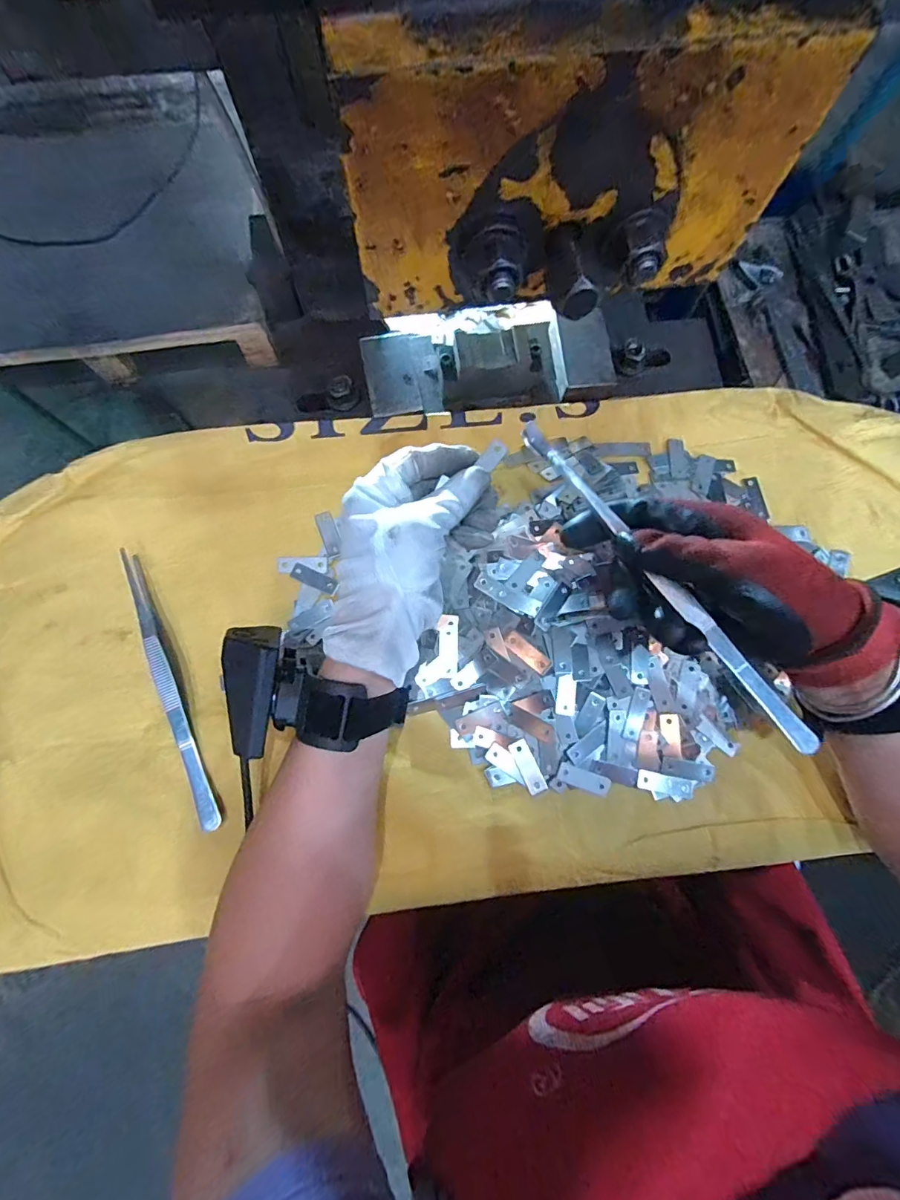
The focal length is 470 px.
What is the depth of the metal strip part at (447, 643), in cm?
32.5
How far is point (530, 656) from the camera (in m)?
0.317
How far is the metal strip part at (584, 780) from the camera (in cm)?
30.7
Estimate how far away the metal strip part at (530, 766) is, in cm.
30.8
